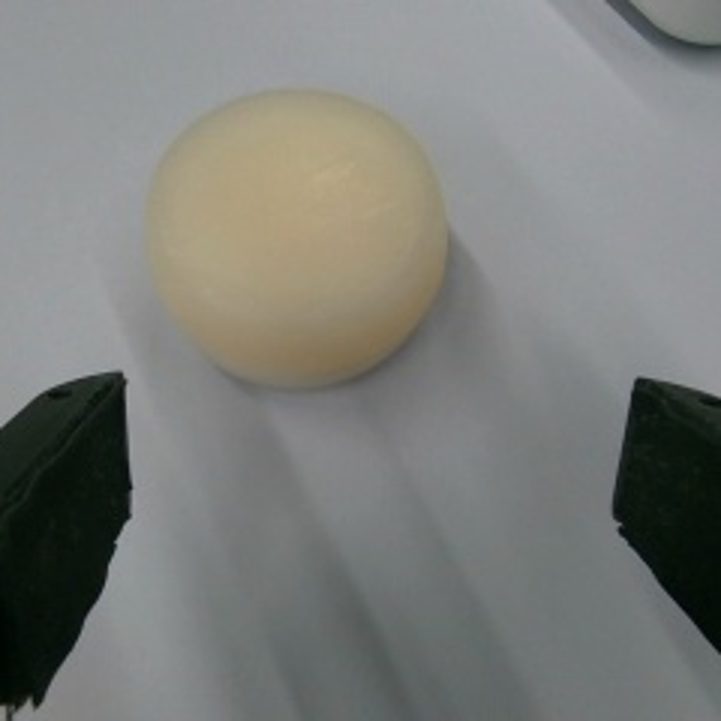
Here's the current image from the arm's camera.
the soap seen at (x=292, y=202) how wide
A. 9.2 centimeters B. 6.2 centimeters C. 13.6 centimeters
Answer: B. 6.2 centimeters
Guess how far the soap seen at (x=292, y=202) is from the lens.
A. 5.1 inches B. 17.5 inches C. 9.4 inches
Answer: A. 5.1 inches
